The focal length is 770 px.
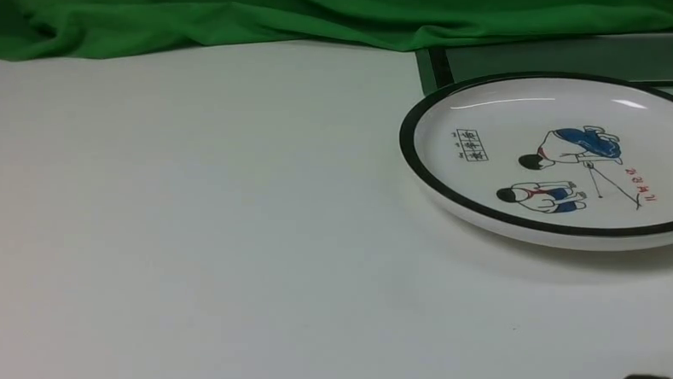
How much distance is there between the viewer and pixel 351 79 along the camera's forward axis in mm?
578

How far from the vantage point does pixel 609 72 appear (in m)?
0.57

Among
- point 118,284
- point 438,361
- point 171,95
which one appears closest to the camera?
point 438,361

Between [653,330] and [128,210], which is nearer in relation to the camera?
[653,330]

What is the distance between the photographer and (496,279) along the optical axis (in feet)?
1.22

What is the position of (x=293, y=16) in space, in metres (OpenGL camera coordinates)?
(-0.033, 0.137, -0.624)

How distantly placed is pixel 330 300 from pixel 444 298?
0.178 feet

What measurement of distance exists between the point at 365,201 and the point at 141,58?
27.2cm

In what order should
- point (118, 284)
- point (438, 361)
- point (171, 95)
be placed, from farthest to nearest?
point (171, 95) → point (118, 284) → point (438, 361)

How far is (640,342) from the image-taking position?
0.33m

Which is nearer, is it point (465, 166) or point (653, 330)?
point (653, 330)

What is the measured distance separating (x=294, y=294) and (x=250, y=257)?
4.0cm

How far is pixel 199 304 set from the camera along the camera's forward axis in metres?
0.36

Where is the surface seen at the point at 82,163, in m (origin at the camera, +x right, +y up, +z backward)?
(-0.154, 0.015, -0.480)

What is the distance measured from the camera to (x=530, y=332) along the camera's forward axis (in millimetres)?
337

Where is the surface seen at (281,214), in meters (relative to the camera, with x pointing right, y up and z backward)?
(-0.030, -0.014, -0.426)

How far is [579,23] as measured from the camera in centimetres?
61.4

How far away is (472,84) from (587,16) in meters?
0.17

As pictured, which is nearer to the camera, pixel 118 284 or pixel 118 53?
pixel 118 284

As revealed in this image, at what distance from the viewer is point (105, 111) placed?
1.777ft

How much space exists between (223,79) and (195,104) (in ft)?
0.14

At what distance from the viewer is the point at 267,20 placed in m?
0.62

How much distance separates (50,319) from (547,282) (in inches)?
9.18
